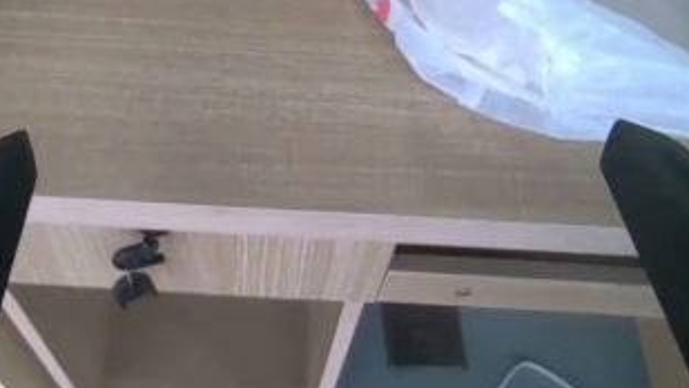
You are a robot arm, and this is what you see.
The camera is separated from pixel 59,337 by 69 cm.
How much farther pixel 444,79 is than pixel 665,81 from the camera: 8 cm.
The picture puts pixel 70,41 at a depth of 42 cm.
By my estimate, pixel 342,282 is 49 cm from the camera.
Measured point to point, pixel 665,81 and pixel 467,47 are 10 cm apart.
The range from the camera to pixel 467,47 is 40 cm.
